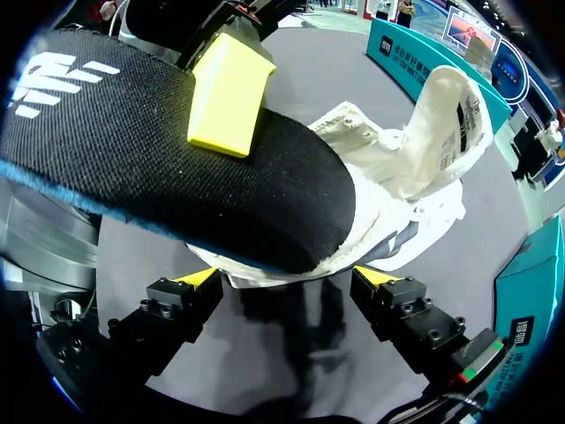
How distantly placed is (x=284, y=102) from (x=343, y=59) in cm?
28.4

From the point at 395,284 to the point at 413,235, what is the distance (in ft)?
0.248

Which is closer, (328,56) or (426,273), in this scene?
(426,273)

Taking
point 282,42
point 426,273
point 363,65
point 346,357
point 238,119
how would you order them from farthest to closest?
point 282,42 → point 363,65 → point 426,273 → point 346,357 → point 238,119

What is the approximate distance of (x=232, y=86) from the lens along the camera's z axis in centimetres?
5.0

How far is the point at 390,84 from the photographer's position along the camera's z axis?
0.323 m

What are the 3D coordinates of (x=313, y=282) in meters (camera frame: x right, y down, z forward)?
(0.026, 0.076, 0.167)

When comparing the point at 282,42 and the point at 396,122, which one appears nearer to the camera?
the point at 396,122

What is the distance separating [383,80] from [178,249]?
1.675ft

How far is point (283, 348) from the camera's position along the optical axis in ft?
0.455

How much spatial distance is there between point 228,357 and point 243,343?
0.026 metres

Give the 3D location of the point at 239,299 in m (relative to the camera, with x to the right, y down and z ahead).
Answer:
(-0.045, 0.094, 0.161)

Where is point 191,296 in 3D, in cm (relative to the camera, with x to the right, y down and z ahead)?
(-4.3, 4.2, 6.8)

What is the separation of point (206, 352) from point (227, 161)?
0.641ft

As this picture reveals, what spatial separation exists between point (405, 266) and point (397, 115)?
0.262m

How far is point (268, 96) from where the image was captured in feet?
0.950

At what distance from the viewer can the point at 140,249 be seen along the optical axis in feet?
0.593

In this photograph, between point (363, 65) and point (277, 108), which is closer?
point (277, 108)

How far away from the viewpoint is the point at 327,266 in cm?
9.5

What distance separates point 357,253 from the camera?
91 mm

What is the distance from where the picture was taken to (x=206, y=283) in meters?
0.087

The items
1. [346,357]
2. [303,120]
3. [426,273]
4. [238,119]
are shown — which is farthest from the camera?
[303,120]

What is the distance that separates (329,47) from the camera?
423 millimetres
